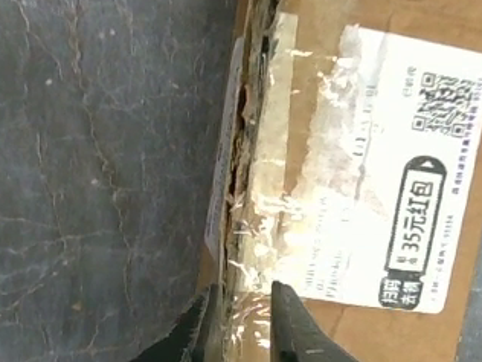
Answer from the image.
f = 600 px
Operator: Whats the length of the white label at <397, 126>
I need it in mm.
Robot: Approximately 75 millimetres.
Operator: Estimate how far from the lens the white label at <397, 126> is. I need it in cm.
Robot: 16.4 centimetres.
